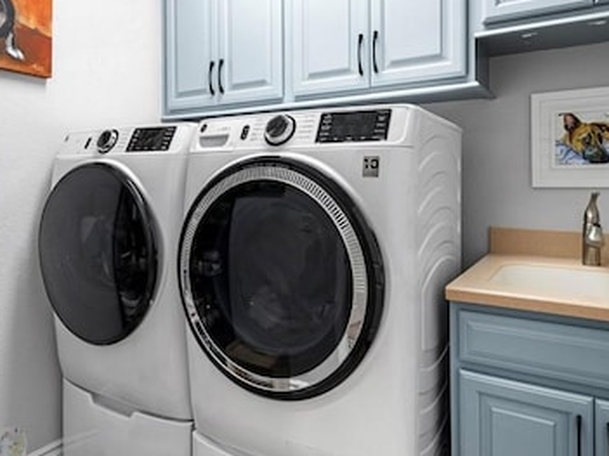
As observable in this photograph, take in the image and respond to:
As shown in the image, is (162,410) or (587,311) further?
(162,410)

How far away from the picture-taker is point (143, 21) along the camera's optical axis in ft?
7.41

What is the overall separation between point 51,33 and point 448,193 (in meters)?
1.66

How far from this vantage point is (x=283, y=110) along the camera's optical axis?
6.45 ft

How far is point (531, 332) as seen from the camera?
1268mm

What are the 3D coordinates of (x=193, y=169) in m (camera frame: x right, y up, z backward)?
(-0.35, 0.19, -1.51)

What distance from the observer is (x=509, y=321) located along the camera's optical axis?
1.30m

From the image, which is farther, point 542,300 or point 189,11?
point 189,11

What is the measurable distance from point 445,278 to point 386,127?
1.76 ft

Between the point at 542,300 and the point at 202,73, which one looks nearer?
the point at 542,300

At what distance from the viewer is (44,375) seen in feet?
6.70

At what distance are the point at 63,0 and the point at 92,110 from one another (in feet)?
1.52

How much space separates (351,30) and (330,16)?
112 millimetres

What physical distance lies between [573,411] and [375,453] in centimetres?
51

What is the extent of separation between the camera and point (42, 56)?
1844 mm

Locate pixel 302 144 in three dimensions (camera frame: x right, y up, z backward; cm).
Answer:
(0, 24, -132)

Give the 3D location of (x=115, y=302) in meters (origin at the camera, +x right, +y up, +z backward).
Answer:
(-0.64, -0.24, -1.67)

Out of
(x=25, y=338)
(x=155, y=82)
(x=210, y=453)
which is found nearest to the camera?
(x=210, y=453)

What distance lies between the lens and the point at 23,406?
1985 mm

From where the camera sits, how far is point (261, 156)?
1.35 meters

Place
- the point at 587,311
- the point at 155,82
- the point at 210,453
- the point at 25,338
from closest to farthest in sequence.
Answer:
the point at 587,311 → the point at 210,453 → the point at 25,338 → the point at 155,82

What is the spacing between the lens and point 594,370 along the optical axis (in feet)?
3.97

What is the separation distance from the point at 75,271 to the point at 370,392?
112cm
